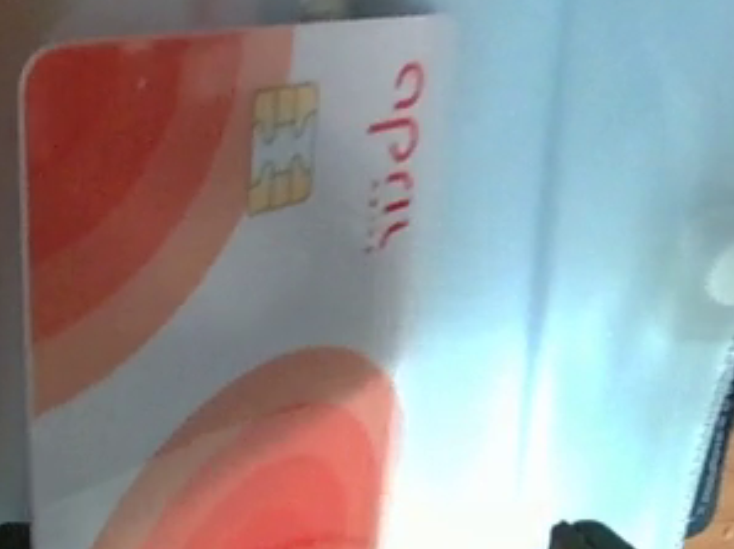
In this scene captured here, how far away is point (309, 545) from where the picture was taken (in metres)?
0.107

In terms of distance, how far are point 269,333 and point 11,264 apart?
26 mm

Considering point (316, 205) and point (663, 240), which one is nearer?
point (316, 205)

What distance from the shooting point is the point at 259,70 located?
84mm

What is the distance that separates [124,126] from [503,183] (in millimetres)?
48

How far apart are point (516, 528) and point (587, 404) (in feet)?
0.062

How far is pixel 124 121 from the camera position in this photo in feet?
0.251

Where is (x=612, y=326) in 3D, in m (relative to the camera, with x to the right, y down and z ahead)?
(0.030, 0.006, 0.124)

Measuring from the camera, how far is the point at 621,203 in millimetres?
117

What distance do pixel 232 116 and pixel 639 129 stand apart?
0.054m

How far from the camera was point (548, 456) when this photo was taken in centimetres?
12.8

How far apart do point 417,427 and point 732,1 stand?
0.203 feet

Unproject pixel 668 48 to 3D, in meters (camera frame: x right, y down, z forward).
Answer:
(0.035, -0.026, 0.113)

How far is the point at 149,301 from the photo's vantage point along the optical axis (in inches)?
3.29

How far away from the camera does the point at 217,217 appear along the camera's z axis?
0.086 m

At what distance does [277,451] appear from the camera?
10.0 centimetres

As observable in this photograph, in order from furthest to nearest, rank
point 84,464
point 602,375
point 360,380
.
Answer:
point 602,375 > point 360,380 > point 84,464

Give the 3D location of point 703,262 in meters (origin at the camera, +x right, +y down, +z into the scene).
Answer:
(0.042, -0.002, 0.125)

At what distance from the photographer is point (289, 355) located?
0.097 meters

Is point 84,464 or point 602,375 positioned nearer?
point 84,464

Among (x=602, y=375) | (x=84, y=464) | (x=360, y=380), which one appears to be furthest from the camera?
(x=602, y=375)

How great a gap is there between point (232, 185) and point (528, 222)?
41mm

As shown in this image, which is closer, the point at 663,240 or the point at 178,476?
the point at 178,476
